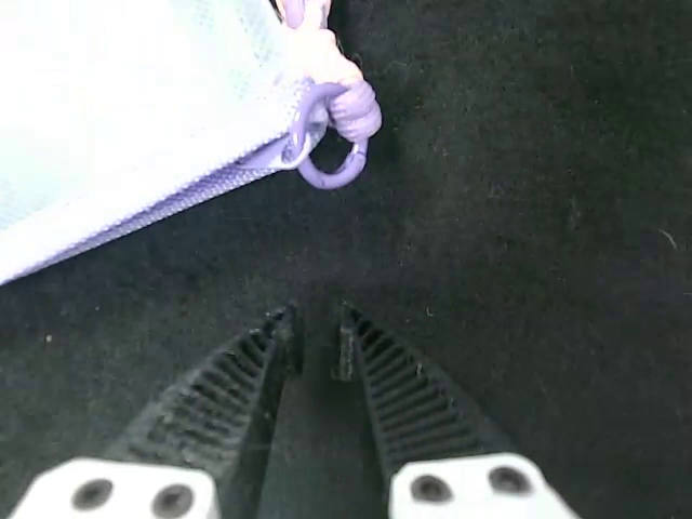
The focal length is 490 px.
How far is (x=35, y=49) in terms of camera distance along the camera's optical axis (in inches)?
5.57

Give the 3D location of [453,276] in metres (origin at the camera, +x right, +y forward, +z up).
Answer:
(0.030, 0.149, -0.005)

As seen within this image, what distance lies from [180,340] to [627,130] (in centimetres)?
15.2

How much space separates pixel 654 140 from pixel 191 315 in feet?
0.500

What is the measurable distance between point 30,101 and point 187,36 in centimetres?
4.9

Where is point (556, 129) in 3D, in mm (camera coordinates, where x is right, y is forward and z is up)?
(62, 152, 41)

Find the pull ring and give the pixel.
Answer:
(330,162)

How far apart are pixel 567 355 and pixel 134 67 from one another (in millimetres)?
154

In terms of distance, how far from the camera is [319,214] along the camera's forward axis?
5.82 inches

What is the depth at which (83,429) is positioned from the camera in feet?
0.471

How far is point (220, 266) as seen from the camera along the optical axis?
14.7cm

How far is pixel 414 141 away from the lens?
15.1cm

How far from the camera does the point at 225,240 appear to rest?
147mm

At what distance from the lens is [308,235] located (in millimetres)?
148

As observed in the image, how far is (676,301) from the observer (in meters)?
0.150
